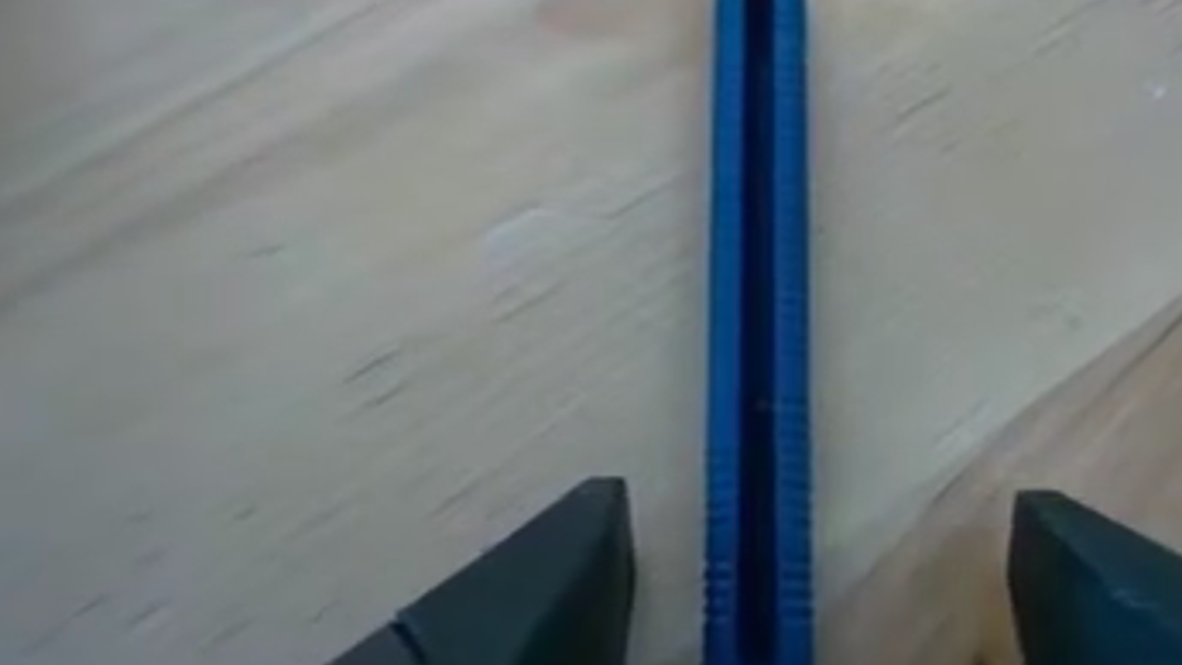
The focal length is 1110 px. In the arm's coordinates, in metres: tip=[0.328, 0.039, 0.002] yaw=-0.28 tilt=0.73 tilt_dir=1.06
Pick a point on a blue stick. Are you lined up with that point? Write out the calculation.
Blue stick: pixel (758, 313)
Where the gripper would land, going straight down: (815, 550)
Error right in the picture ≈ -0.008 m
Error up in the picture ≈ 0.021 m
Picture right, in the arm's axes = (cos(yaw), sin(yaw)) = (cos(-0.28), sin(-0.28)) = (0.961, -0.276)
Picture up, in the arm's axes = (-sin(yaw), cos(yaw)) = (0.276, 0.961)
Move = error right × picture right + error up × picture up = -0.008 × (0.961, -0.276) + 0.021 × (0.276, 0.961) = (-0.002, 0.022) m
Target = tip + move = (0.328, 0.039) + (-0.002, 0.022) = (0.326, 0.061) m
Distance to move = √((-0.002)² + 0.022²) = 0.022 m
Lined up (within 0.02 m)? 0.022 ≥ 0.02, so no
